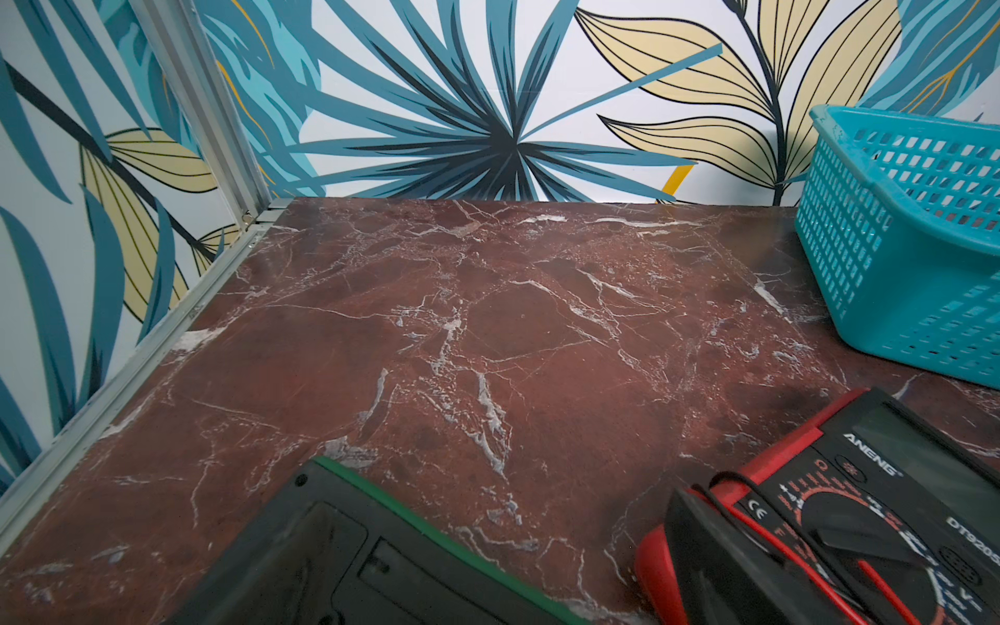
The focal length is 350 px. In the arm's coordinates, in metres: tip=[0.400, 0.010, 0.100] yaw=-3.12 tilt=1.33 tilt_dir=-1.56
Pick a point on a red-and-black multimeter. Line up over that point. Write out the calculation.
Red-and-black multimeter: pixel (865, 513)
Going straight down, the gripper lands at: (490, 572)
Error right in the picture ≈ 0.162 m
Error up in the picture ≈ 0.022 m
Picture right, in the arm's axes = (cos(yaw), sin(yaw)) = (cos(-3.12), sin(-3.12)) = (-1.000, -0.022)
Picture up, in the arm's axes = (-sin(yaw), cos(yaw)) = (0.022, -1.000)
Move = error right × picture right + error up × picture up = 0.162 × (-1.000, -0.022) + 0.022 × (0.022, -1.000) = (-0.162, -0.026) m
Goal = tip + move = (0.400, 0.010) + (-0.162, -0.026) = (0.238, -0.016) m
Distance to move = √((-0.162)² + (-0.026)²) = 0.164 m
Already lined up (within 0.02 m)? 0.164 ≥ 0.02, so no
